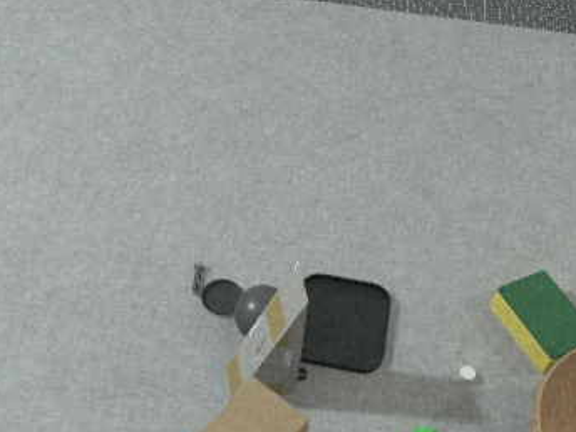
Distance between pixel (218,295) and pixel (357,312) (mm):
170
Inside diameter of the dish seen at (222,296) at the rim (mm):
48
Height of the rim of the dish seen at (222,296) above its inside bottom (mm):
7
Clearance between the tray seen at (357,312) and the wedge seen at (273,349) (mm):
7
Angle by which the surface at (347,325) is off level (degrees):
0
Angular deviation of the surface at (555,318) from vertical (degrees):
90
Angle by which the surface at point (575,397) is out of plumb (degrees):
44
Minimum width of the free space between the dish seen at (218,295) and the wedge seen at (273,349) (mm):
65
